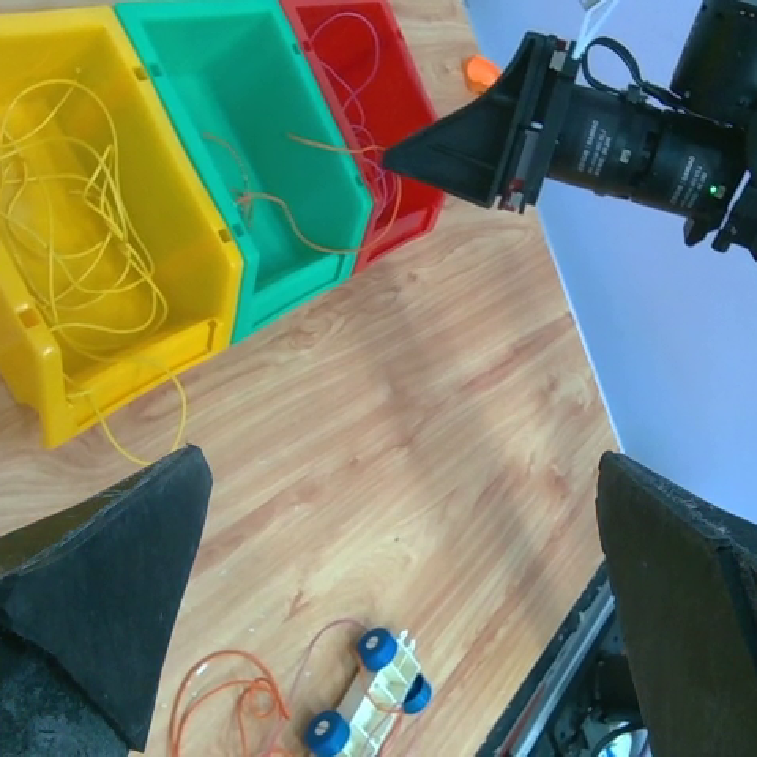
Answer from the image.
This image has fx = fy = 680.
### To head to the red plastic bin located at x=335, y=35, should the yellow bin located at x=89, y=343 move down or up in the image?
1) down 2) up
2)

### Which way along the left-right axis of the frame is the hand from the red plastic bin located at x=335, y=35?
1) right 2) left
1)

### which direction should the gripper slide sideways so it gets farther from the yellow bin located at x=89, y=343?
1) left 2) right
2)

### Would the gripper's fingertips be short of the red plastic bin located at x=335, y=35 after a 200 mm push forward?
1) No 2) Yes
2)

